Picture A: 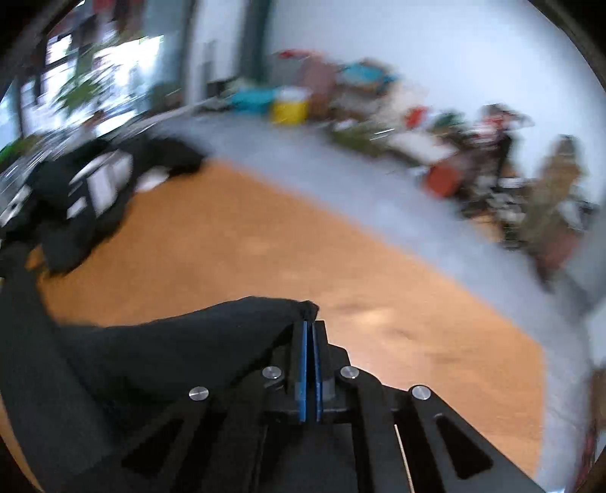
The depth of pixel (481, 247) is 126 centimetres.
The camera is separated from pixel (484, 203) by 137 centimetres.
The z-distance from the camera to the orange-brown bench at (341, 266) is 26 centimetres.
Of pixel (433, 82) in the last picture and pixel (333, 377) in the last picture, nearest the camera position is pixel (333, 377) in the last picture.
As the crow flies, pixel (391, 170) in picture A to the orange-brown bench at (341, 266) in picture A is 170 centimetres.
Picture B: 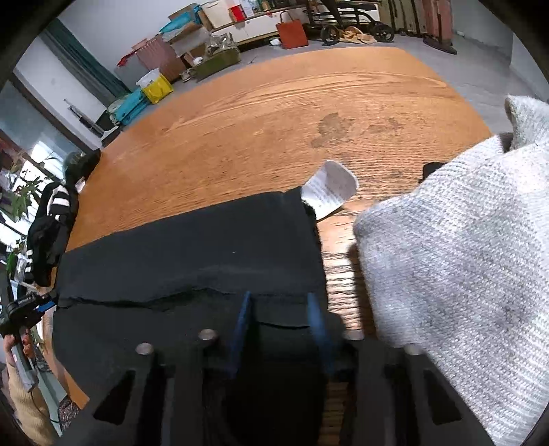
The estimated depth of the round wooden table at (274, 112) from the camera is 22 centimetres.
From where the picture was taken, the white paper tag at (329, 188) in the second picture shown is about 15 centimetres away.
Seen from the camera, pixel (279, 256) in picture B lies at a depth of 14 centimetres.
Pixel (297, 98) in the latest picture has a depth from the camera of 22 centimetres.
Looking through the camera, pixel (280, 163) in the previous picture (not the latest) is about 136 centimetres away.
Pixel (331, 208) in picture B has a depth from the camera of 15 centimetres.
